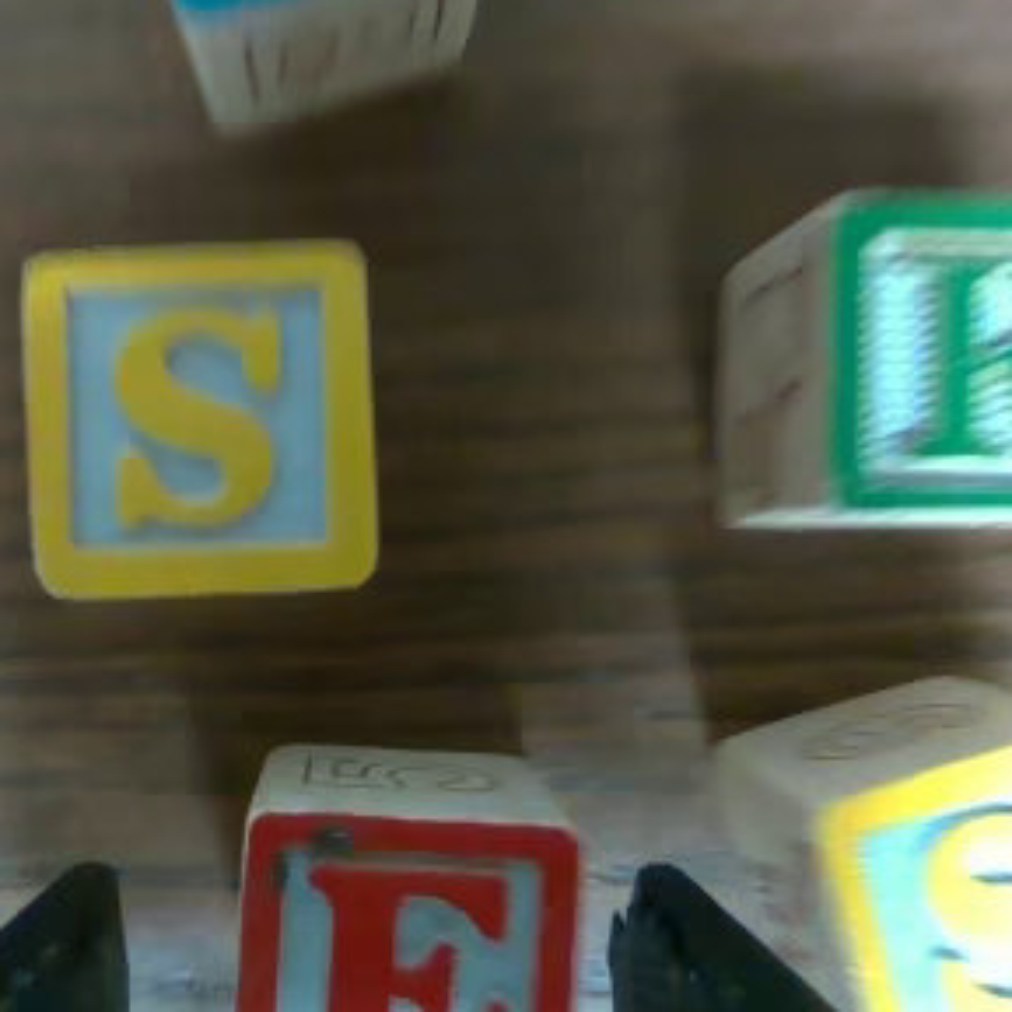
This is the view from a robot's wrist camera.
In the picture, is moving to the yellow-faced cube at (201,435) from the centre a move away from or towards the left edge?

towards

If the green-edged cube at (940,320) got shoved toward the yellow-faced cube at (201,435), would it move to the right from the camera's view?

no

